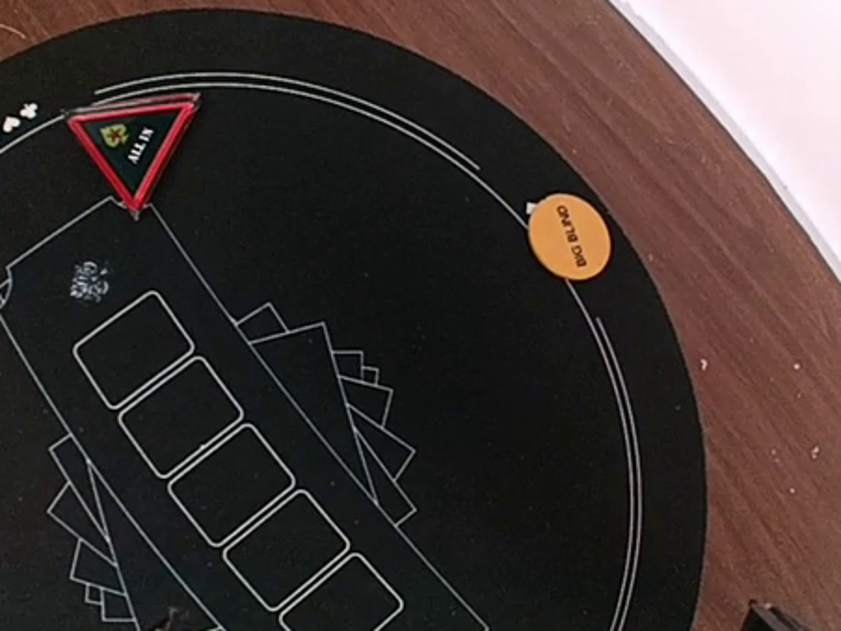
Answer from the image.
Which one is closer up, the yellow big-blind disc or the red triangle?
Answer: red triangle
I'm curious how wide the yellow big-blind disc is. (in cm) No need to be exact. Digits only.
Answer: 5
Tell me how far it is between the yellow big-blind disc @ (570, 231) and the red triangle @ (131, 138). (in cm) No need to be exact. Digits only.
Answer: 23
